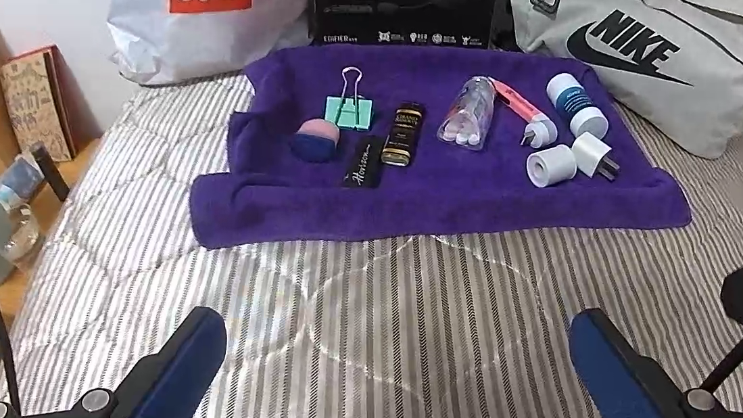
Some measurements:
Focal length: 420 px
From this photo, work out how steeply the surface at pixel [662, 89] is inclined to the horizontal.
around 87 degrees

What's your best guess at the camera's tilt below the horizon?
around 49 degrees

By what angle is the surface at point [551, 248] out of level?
around 0 degrees

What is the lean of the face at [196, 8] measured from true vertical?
around 1 degree

